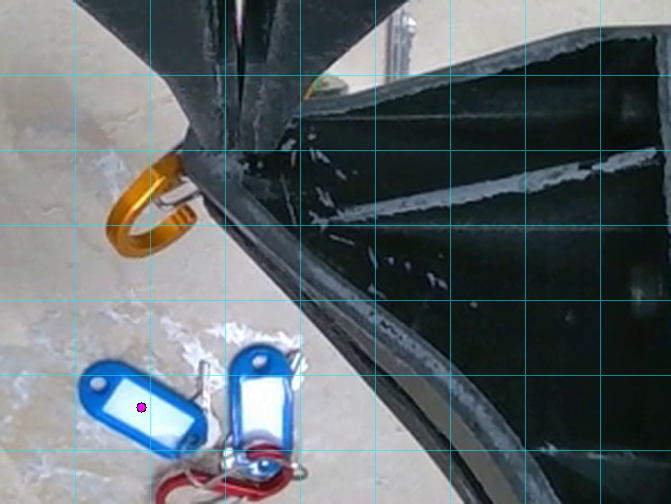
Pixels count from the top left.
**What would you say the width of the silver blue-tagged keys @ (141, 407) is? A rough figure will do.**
The silver blue-tagged keys @ (141, 407) measure 2cm across.

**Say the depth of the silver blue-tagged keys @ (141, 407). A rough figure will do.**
The photo places the silver blue-tagged keys @ (141, 407) at a depth of 31cm.

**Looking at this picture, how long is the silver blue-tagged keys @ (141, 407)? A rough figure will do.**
End to end, the silver blue-tagged keys @ (141, 407) span about 5cm.

